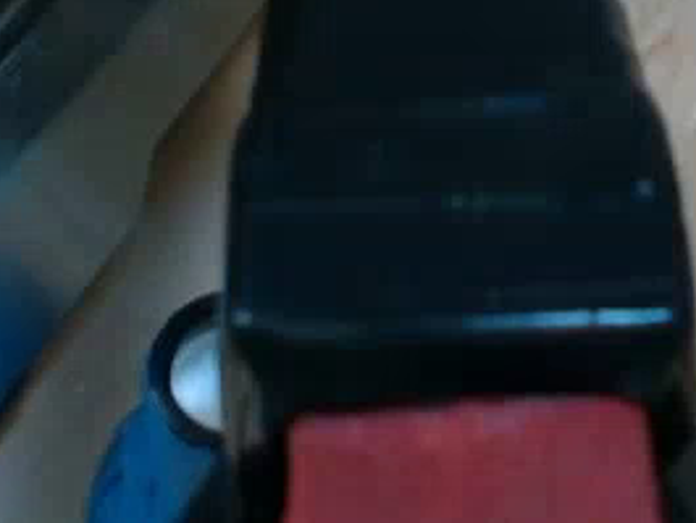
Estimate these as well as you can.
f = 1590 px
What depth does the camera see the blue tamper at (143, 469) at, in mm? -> 256
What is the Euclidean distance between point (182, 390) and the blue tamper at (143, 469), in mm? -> 51
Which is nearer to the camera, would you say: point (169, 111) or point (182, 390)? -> point (182, 390)
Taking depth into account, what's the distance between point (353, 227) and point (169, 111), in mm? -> 194
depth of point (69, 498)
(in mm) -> 272
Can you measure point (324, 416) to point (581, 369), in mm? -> 14
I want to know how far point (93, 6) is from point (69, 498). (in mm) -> 82
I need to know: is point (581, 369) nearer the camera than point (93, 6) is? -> yes
